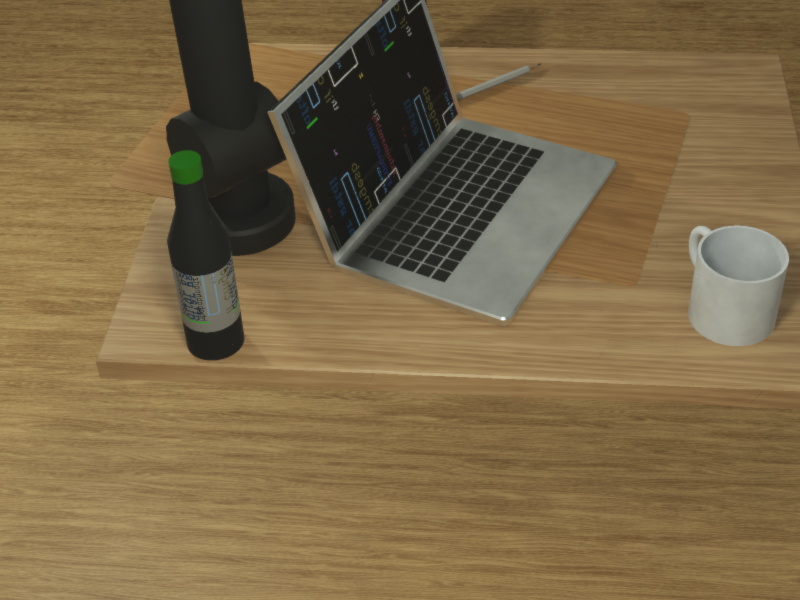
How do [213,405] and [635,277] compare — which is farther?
[213,405]

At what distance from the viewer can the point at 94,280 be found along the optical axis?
266.6 centimetres

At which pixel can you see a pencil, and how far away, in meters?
[495, 82], 1.712 meters

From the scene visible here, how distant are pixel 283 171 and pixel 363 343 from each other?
1.040 ft

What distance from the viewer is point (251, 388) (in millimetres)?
2427

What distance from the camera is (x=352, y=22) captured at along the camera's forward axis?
11.094 feet

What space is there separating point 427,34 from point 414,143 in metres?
0.132

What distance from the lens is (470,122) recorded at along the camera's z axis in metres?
1.639

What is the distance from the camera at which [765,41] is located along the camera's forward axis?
325.2cm

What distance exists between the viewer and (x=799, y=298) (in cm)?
140.1

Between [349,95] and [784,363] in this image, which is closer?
[784,363]

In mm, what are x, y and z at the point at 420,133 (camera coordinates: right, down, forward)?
(24, -197, 1571)

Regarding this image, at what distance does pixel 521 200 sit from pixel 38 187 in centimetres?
167.2

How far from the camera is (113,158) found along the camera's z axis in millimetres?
2975

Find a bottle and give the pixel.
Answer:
(202, 265)

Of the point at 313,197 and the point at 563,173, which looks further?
the point at 563,173

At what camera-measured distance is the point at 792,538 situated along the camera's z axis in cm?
213.8

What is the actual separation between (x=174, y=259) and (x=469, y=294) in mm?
317

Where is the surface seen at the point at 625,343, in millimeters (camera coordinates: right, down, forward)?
(231, 45, 1359)
